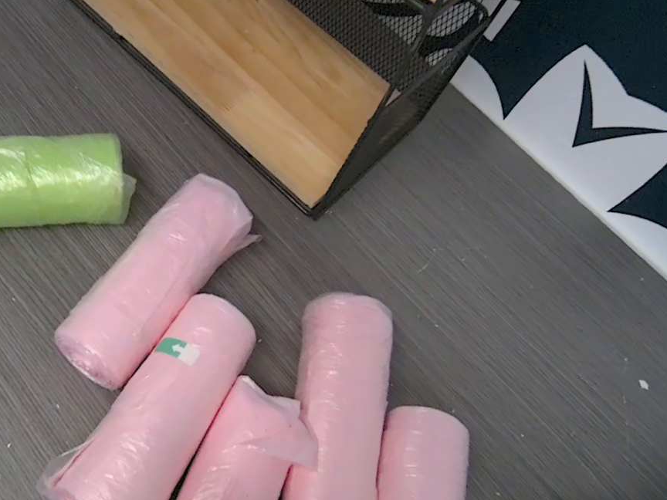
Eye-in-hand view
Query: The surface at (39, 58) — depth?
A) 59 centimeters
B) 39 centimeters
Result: B
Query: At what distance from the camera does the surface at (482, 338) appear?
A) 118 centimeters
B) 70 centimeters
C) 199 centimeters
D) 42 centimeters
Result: D
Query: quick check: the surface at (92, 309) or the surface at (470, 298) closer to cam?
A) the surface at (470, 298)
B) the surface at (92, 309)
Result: B
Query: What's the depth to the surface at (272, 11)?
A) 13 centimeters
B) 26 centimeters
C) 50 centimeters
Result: C
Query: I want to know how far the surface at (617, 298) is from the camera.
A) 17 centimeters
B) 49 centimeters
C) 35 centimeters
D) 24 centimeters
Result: B
